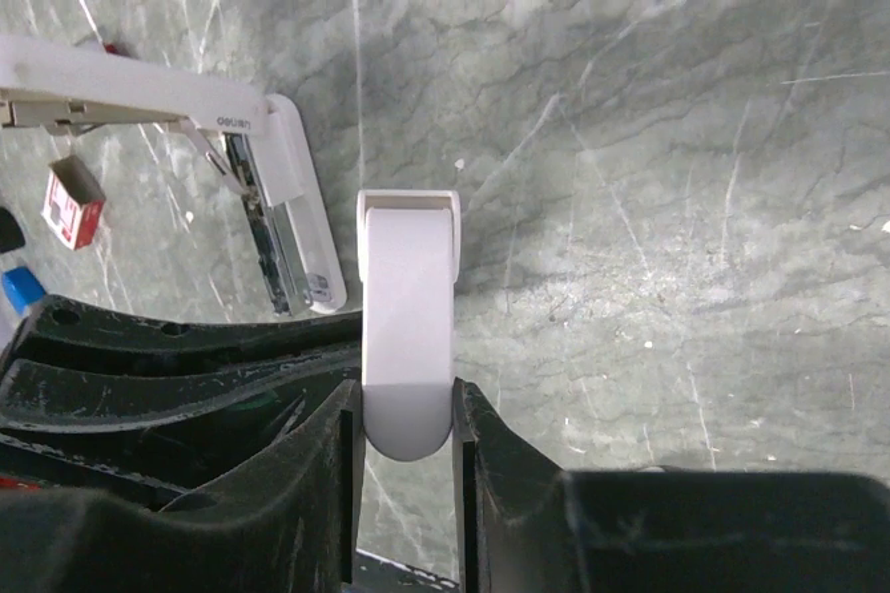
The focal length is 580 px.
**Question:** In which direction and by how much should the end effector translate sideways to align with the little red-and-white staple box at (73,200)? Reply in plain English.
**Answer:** Should be 0.242 m to the left.

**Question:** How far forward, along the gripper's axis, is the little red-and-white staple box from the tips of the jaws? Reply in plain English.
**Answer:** 0.229 m ahead.

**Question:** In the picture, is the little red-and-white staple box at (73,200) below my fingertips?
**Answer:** No.

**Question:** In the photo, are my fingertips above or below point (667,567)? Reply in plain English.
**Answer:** In the photo, the fingertips are above point (667,567).

